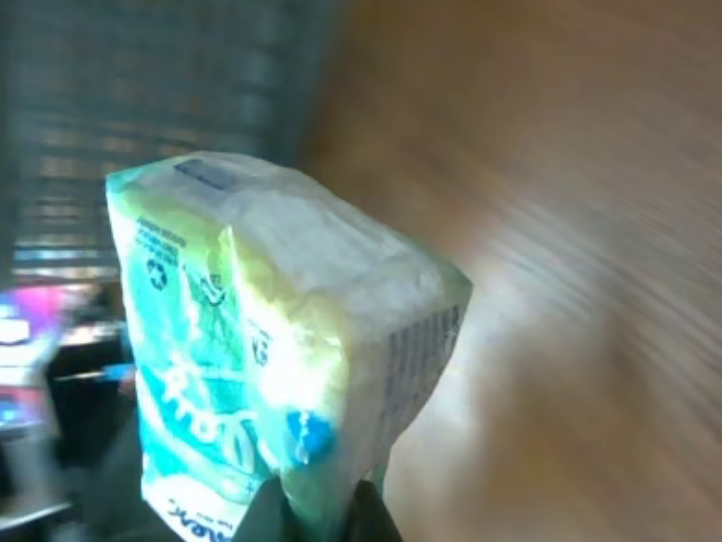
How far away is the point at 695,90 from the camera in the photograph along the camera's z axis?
0.235 m

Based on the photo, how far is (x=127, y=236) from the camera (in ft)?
0.339

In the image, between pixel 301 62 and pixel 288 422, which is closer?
pixel 288 422

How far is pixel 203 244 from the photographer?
0.093 m

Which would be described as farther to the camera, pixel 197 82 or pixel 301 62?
pixel 301 62

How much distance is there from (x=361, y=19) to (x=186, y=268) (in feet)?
1.439

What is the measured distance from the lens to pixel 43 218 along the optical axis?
0.492 metres

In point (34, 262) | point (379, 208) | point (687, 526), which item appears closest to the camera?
point (687, 526)

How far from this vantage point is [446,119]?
376 mm

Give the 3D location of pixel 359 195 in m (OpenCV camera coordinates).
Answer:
(-0.002, -0.058, 0.471)

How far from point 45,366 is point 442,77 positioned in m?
0.308

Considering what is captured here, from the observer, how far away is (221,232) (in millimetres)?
92

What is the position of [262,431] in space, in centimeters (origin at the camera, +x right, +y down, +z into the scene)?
(-1.5, 2.5, 9.2)

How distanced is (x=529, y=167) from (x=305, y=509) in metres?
0.260

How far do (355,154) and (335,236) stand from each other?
0.400 m

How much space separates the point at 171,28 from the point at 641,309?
40.2cm

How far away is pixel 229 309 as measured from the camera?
0.092 meters

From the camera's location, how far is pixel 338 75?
0.520 m

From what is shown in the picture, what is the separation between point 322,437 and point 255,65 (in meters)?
0.496

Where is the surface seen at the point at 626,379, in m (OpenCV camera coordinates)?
(0.108, 0.044, 0.252)

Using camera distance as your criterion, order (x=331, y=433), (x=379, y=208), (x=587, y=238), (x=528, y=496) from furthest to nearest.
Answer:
(x=379, y=208) → (x=528, y=496) → (x=587, y=238) → (x=331, y=433)

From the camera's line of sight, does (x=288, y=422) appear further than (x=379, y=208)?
No

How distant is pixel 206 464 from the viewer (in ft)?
0.359
